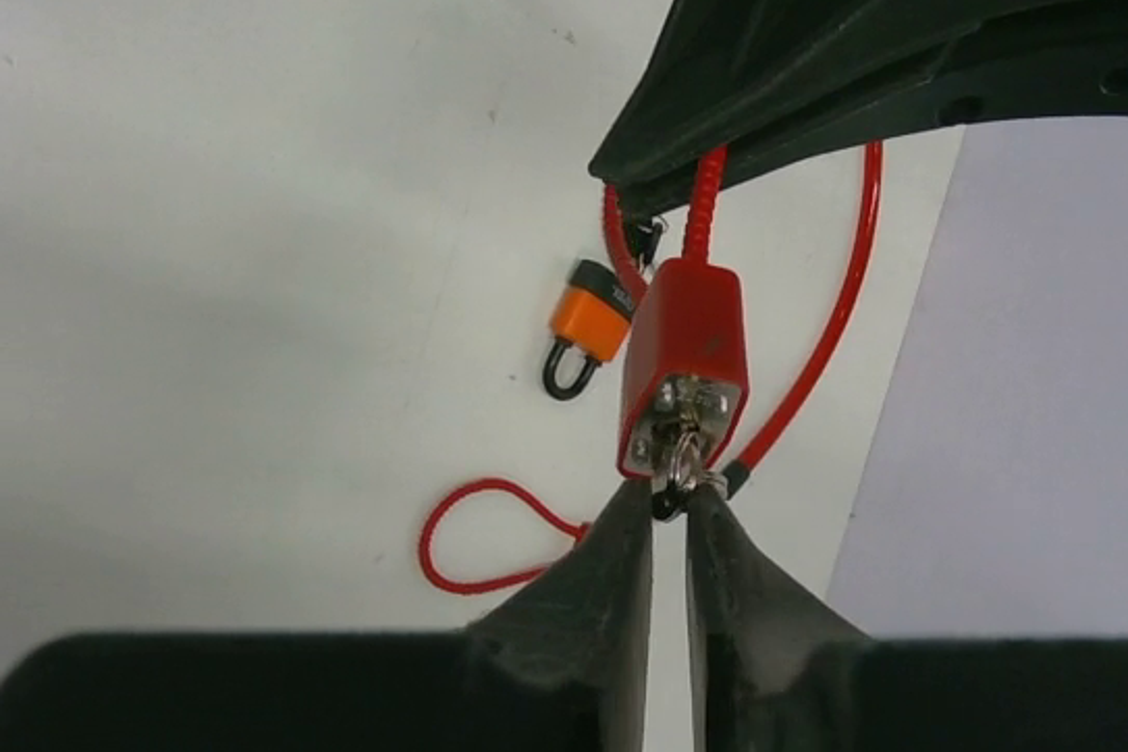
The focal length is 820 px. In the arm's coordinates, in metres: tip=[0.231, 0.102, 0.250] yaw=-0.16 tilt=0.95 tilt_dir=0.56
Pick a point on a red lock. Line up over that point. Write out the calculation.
Red lock: at (686, 362)
Spot straight below the gripper: (211, 319)
Offset right in the picture ≈ 0.001 m
Offset up in the picture ≈ 0.027 m (measured parallel to the ground, though from here the point appears below the landing spot)
Picture right, in the arm's axes = (cos(yaw), sin(yaw)) = (cos(-0.16), sin(-0.16)) = (0.987, -0.159)
Picture up, in the arm's axes = (-sin(yaw), cos(yaw)) = (0.159, 0.987)
Move = offset right * picture right + offset up * picture up = 0.001 * (0.987, -0.159) + 0.027 * (0.159, 0.987) = (0.005, 0.026) m
Target = tip + move = (0.231, 0.102) + (0.005, 0.026) = (0.236, 0.128) m
Distance to move = sqrt(0.005^2 + 0.026^2) = 0.026 m
Lined up to begin with (within 0.02 m)? 0.026 >= 0.02, so no
